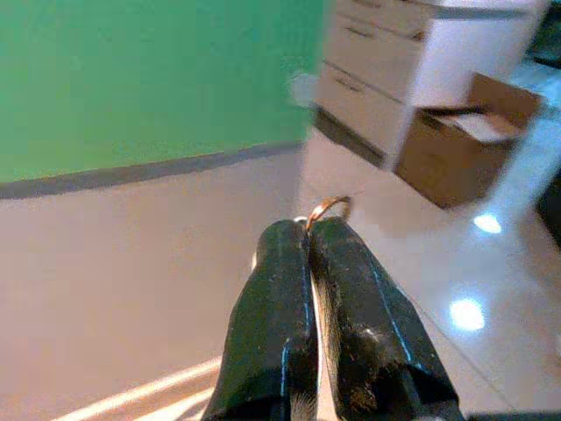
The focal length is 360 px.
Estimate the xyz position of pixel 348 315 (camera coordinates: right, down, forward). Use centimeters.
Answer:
(1.2, 1.9, 6.2)

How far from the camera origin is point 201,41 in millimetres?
397

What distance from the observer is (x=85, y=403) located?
72.6cm

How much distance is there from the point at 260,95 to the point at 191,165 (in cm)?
13.4

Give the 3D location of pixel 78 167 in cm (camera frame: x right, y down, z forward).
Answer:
(-24.5, -4.5, 43.1)

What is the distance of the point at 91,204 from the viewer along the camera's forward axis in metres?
0.47

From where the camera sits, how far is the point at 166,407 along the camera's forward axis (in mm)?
747

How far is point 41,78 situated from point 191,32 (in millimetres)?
161

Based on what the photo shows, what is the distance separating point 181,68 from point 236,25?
7.9cm

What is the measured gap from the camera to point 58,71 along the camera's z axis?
1.196 ft

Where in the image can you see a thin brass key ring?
[328,205]

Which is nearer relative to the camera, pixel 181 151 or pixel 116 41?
pixel 116 41

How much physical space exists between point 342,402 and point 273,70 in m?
0.44

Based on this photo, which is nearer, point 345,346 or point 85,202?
point 345,346

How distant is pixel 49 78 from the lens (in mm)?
365

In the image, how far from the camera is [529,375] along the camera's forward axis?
0.85m

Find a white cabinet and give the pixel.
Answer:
[413,60]

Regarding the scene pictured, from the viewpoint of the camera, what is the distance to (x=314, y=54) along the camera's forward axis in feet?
1.50

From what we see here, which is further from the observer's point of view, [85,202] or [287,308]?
[85,202]
